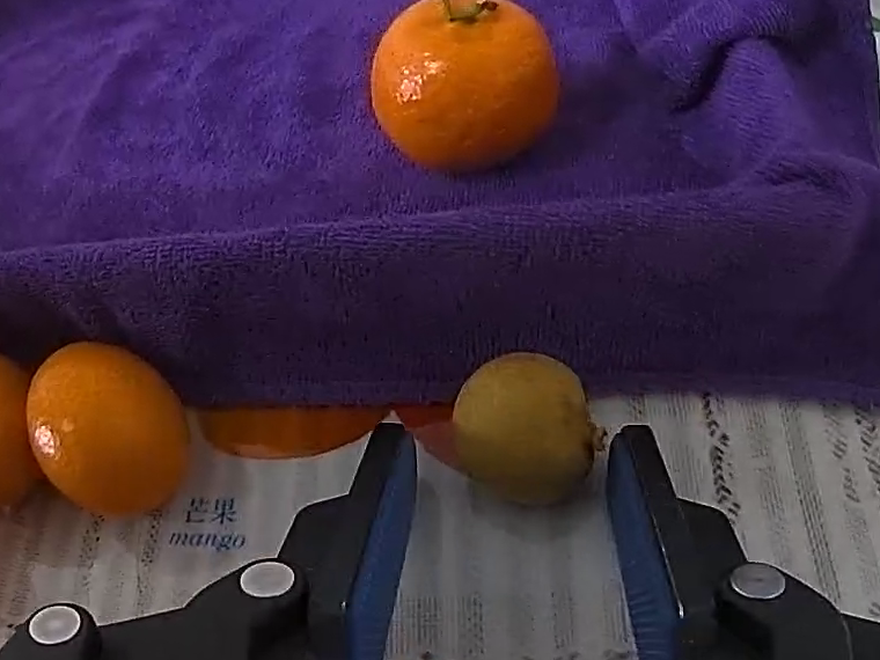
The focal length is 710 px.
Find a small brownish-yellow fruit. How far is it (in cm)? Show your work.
Pixel: (527, 435)
Edges: (460, 389), (592, 465)
Size in pixels = √((592 − 460)² + (465 − 389)²) = 152 px
True size ≈ 2.5 cm
Depth = focal length × true size / size in pixels = 710 × 2.5 / 152 = 11.7 cm
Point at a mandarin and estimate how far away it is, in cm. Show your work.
Pixel: (462, 74)
Edges: (371, 83), (558, 83)
Size in pixels = 558 − 371 = 187 px
True size ≈ 4.3 cm
Depth = focal length × true size / size in pixels = 710 × 4.3 / 187 = 16.3 cm
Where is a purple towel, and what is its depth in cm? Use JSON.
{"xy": [180, 180], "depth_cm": 18.0}
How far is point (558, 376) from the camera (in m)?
0.118
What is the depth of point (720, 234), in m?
0.114
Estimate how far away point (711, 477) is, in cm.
12.4
